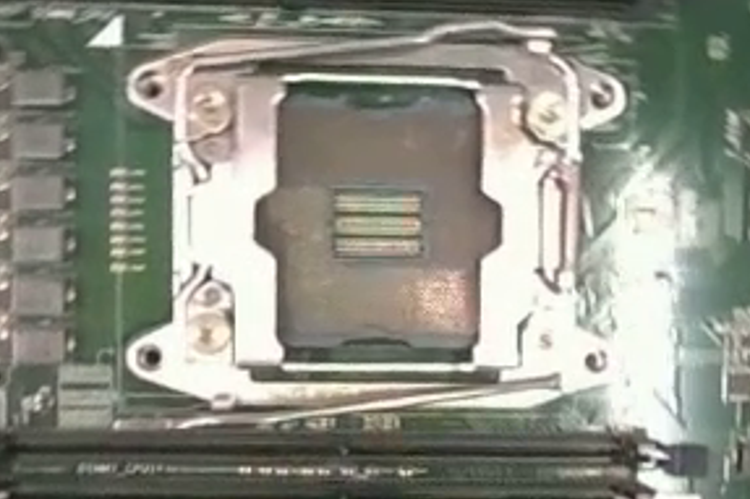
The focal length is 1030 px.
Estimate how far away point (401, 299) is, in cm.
21.8
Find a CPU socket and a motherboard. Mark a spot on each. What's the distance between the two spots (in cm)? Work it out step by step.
CPU socket: at (375, 223), depth ≈ 21.7 cm
Motherboard: at (131, 367), depth ≈ 21.6 cm
Gap across the image ≈ 5.9 cm
Depth gap = 21.7 - 21.6 = 0.1 cm
Straight-line distance = √(gap across the image² + depth gap²) = √(5.9² + 0.1²) = 5.9 cm
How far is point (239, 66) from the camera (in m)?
0.214
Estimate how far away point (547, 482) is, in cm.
22.3
